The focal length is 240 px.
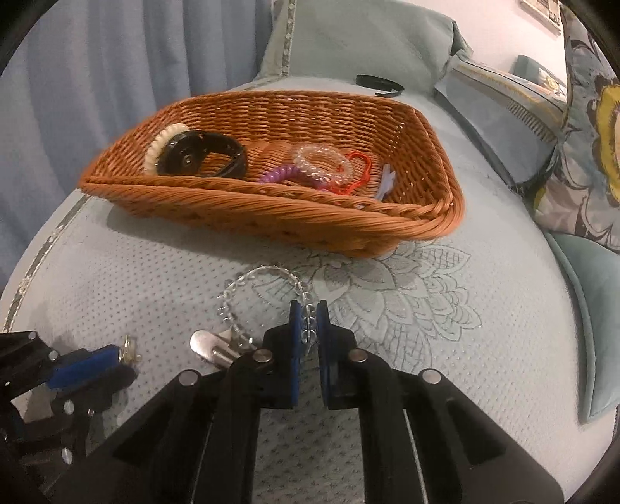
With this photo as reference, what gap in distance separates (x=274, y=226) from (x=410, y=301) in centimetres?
9.4

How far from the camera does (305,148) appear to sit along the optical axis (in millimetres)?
179

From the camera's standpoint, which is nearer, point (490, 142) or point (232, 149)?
point (232, 149)

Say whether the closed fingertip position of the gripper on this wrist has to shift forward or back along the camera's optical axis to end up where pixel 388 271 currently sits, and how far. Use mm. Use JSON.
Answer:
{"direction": "forward", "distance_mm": 23}

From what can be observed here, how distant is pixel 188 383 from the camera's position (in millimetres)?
61

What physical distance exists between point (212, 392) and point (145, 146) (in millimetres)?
255

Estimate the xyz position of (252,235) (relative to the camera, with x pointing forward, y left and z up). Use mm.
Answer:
(158, 38, 11)

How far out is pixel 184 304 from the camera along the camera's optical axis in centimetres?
13.1

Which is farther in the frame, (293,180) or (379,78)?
(379,78)

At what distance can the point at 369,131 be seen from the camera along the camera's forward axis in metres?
0.223

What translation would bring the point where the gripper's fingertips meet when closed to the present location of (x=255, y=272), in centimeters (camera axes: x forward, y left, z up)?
(1.8, 3.5, 2.4)

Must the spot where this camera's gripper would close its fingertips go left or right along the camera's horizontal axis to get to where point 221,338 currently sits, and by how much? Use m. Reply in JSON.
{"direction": "left", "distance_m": 0.047}

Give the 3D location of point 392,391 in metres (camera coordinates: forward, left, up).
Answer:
(0.061, -0.026, -0.042)

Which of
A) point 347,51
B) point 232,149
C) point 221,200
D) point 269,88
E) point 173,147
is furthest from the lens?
point 347,51

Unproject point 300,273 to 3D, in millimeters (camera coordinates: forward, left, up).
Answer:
(148, 5, -14)

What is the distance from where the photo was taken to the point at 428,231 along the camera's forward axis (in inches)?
3.48

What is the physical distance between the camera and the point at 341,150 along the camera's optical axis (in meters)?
0.230

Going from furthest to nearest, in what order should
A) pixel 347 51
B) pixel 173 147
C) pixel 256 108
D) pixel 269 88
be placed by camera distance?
pixel 347 51, pixel 269 88, pixel 256 108, pixel 173 147

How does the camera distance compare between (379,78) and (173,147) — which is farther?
(379,78)

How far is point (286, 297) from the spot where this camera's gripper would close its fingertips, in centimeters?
1.9

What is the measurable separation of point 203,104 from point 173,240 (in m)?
0.191

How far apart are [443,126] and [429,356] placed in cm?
51.2

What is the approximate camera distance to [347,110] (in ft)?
0.706

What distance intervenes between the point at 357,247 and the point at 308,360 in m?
0.070

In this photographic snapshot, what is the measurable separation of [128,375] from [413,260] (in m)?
0.202

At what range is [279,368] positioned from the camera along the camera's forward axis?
7.5cm

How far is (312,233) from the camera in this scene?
0.428 ft
